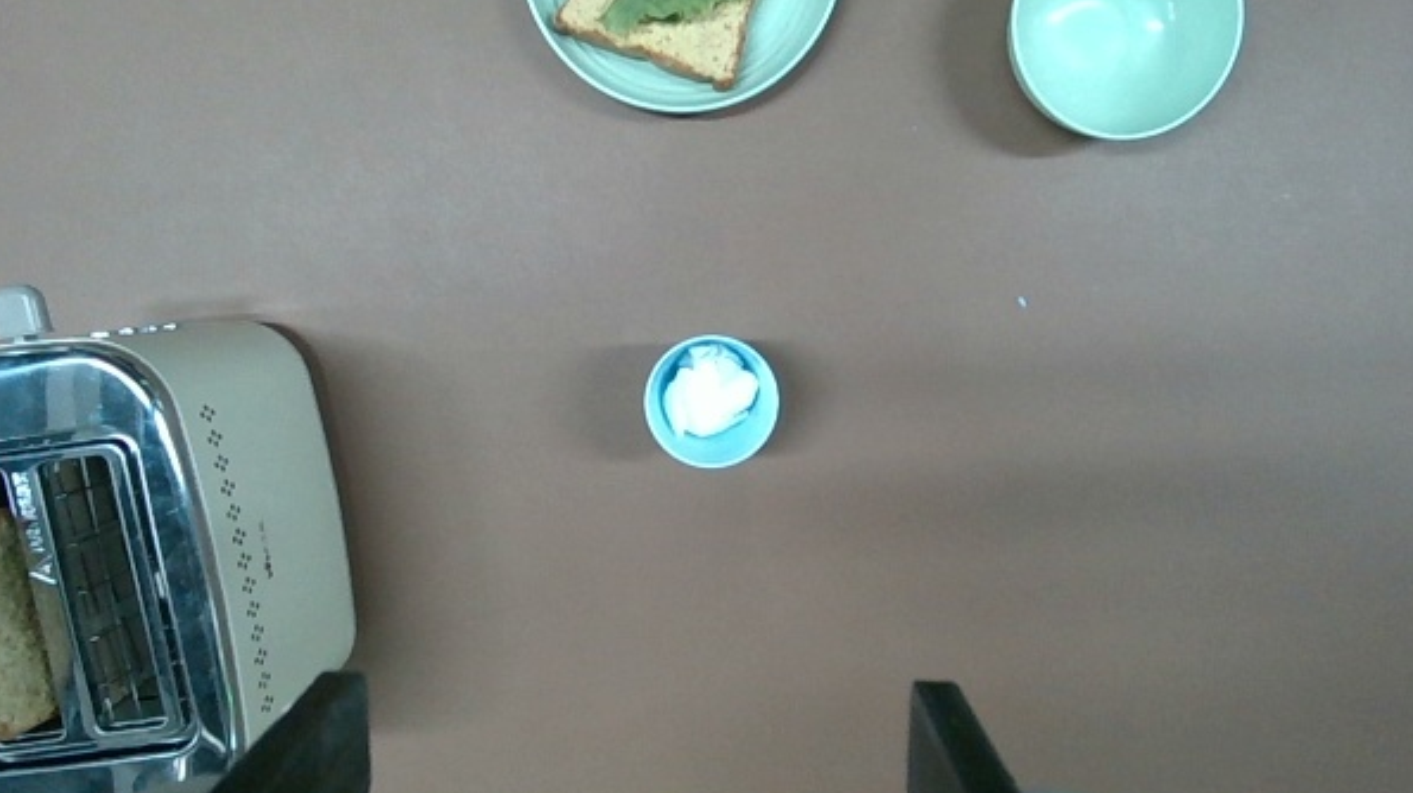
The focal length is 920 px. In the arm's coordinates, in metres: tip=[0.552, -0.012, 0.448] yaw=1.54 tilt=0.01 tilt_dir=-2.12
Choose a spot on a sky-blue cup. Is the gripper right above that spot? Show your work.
Sky-blue cup: at (725, 449)
Going straight down, the gripper lands at: (688, 427)
Error right in the image ≈ 0.022 m
Error up in the image ≈ -0.012 m
Image right, in the arm's axes = (cos(yaw), sin(yaw)) = (cos(1.54), sin(1.54)) = (0.031, 1.000)
Image up, in the arm's axes = (-sin(yaw), cos(yaw)) = (-1.000, 0.031)
Move = error right * image right + error up * image up = 0.022 * (0.031, 1.000) + (-0.012) * (-1.000, 0.031) = (0.013, 0.022) m
Target = tip + move = (0.552, -0.012) + (0.013, 0.022) = (0.565, 0.010) m
Length of the move = sqrt(0.013^2 + 0.022^2) = 0.026 m
Lined up (within 0.02 m)? 0.026 >= 0.02, so no
